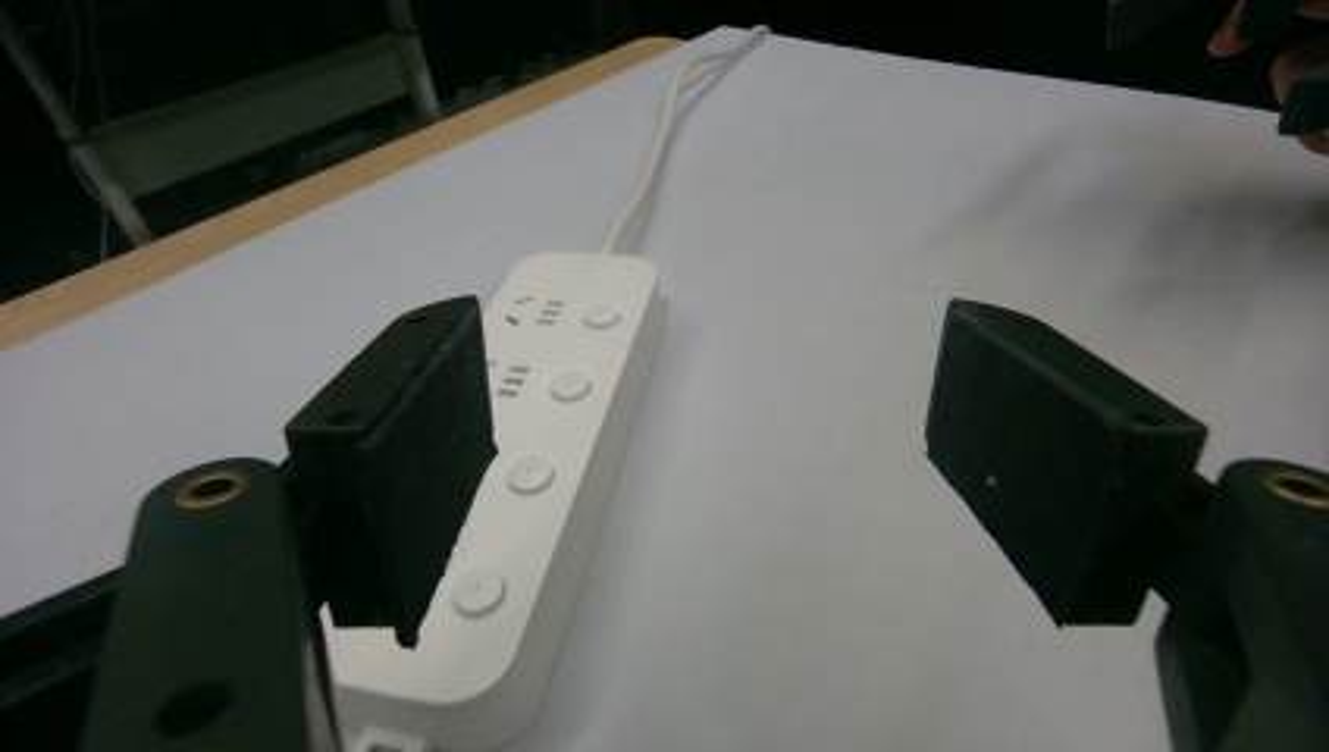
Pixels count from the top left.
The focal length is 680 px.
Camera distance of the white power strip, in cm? 27.4
